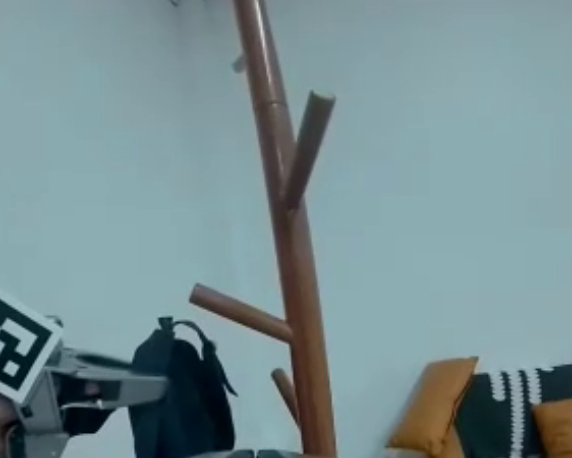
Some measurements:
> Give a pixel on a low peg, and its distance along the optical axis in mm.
(237, 314), 228 mm
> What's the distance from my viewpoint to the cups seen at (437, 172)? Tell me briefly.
I can't find the cups in this picture.
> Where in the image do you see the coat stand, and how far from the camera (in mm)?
(286, 241), 246 mm
